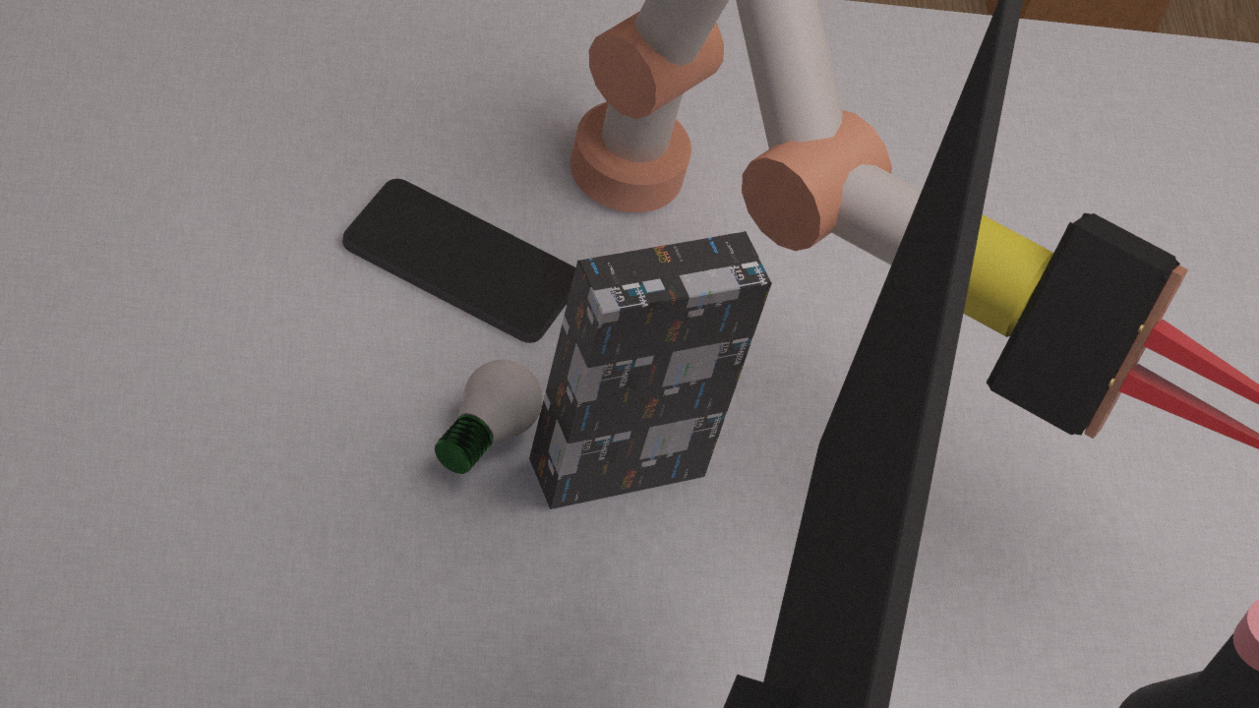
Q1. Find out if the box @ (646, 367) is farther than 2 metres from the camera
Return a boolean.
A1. False

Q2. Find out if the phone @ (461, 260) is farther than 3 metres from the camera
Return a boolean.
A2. False

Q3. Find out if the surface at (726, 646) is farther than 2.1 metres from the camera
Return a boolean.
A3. False

